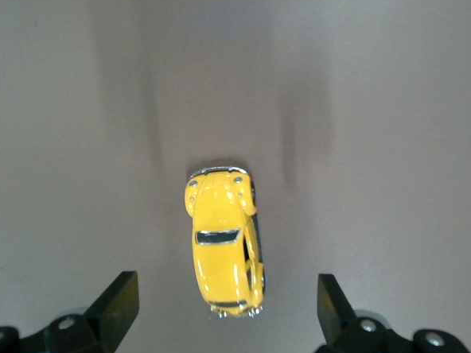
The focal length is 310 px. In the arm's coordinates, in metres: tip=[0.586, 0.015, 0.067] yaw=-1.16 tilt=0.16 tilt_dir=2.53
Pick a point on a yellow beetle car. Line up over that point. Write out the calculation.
Yellow beetle car: pixel (219, 198)
Spot straight below the gripper: (240, 251)
Gap right in the picture ~ -0.014 m
Gap up in the picture ~ 0.032 m
Picture right, in the arm's axes = (cos(yaw), sin(yaw)) = (cos(-1.16), sin(-1.16)) = (0.399, -0.917)
Picture up, in the arm's axes = (-sin(yaw), cos(yaw)) = (0.917, 0.399)
Move = gap right * picture right + gap up * picture up = -0.014 * (0.399, -0.917) + 0.032 * (0.917, 0.399) = (0.024, 0.026) m
Target = tip + move = (0.586, 0.015) + (0.024, 0.026) = (0.610, 0.041) m
Length of the move = sqrt(0.024**2 + 0.026**2) = 0.035 m
Lined up already (within 0.02 m)? 0.035 >= 0.02, so no
